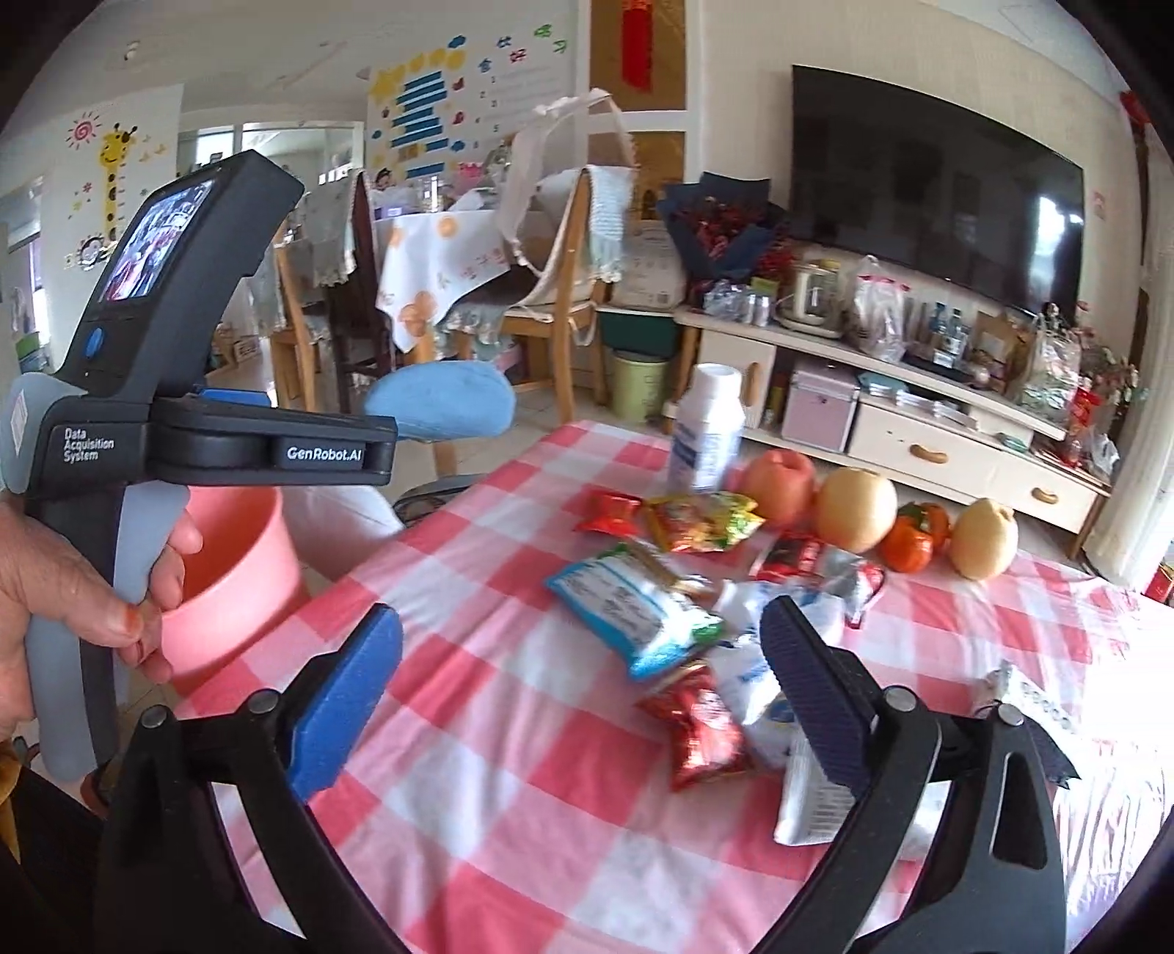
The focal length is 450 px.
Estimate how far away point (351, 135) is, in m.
3.189
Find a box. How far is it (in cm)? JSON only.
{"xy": [821, 402], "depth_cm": 122.6}
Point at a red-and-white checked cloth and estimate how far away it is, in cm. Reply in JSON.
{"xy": [503, 809], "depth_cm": 18.2}
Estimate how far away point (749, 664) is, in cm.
24.1
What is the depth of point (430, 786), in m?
0.189
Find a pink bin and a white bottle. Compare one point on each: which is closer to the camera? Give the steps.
Pink bin: pixel (242, 584), depth: about 24.9 cm
White bottle: pixel (711, 415), depth: about 36.2 cm
Compare the depths: 24.9 < 36.2
Closer: pink bin
